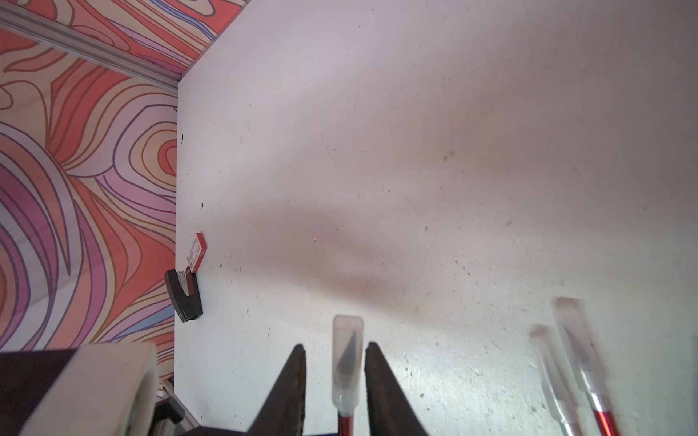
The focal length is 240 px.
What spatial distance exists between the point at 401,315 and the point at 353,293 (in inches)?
2.11

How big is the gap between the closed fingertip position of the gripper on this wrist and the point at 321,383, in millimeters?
222

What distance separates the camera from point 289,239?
32.1cm

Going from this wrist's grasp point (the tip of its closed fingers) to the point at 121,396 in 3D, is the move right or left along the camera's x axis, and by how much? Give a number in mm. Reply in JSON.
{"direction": "left", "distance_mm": 63}

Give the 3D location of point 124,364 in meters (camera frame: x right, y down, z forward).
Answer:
(-0.069, 0.044, 0.079)

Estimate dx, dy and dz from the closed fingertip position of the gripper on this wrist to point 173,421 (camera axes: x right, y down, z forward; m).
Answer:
(-0.092, 0.056, 0.041)

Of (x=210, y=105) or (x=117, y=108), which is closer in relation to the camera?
(x=210, y=105)

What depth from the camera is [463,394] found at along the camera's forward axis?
0.610 ft

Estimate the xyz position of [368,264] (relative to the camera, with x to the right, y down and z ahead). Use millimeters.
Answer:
(32, 44, 244)

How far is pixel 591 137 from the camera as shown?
14.7 centimetres

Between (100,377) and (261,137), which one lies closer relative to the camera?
(100,377)

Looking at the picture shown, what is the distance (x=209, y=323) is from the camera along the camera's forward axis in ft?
1.494

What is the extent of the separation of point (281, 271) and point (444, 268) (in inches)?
8.30

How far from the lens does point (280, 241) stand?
1.088ft

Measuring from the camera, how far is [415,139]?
8.56 inches

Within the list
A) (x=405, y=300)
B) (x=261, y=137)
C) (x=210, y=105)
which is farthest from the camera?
(x=210, y=105)

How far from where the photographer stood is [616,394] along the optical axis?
0.137m

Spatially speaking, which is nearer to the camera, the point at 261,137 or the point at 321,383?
the point at 321,383

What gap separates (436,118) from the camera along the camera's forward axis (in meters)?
0.206

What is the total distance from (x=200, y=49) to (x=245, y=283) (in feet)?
1.635

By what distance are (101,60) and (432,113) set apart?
72.9cm

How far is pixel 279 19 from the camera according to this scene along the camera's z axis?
0.354 metres

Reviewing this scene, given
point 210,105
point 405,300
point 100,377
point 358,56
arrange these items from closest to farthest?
point 100,377, point 405,300, point 358,56, point 210,105

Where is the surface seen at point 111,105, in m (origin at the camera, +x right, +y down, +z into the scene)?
(-0.510, -0.237, 0.553)

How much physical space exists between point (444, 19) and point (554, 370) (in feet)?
0.836

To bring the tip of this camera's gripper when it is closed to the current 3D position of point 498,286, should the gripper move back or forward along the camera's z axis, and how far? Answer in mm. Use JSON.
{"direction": "forward", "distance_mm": 79}

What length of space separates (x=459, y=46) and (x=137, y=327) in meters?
0.775
